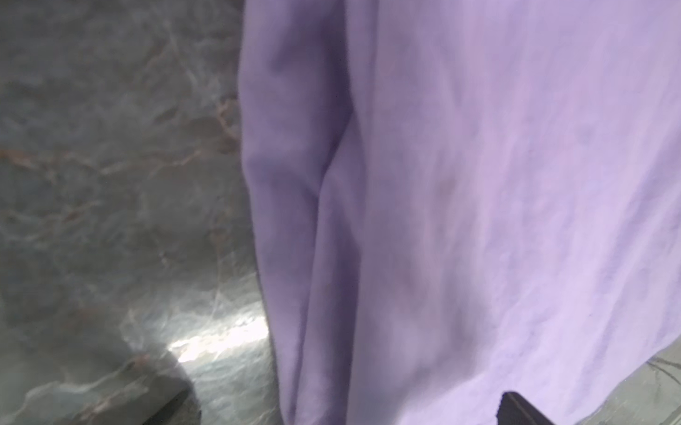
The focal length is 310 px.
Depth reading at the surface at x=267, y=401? approx. 9.9 cm
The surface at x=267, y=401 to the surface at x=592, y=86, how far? approx. 12.6 cm
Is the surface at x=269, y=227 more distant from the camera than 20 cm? no
